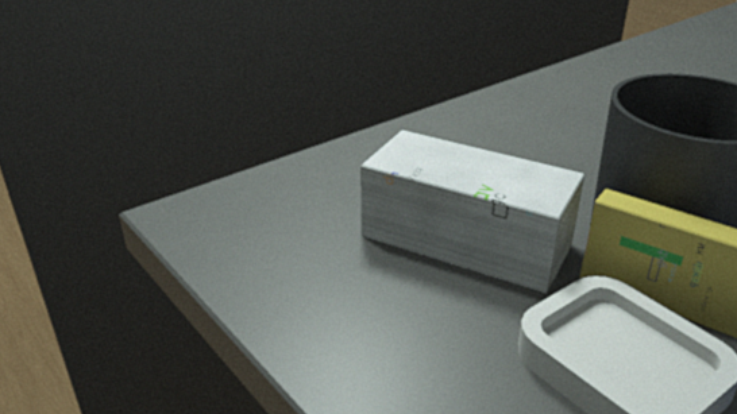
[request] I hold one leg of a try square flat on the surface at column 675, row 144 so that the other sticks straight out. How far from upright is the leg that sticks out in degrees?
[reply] 89°
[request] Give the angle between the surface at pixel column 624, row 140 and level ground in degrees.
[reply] 89°
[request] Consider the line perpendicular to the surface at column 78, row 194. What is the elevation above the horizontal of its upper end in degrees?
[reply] 0°
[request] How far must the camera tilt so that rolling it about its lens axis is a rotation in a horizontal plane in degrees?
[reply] 58°
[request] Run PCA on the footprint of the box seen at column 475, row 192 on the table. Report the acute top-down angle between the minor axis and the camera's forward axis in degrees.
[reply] 29°
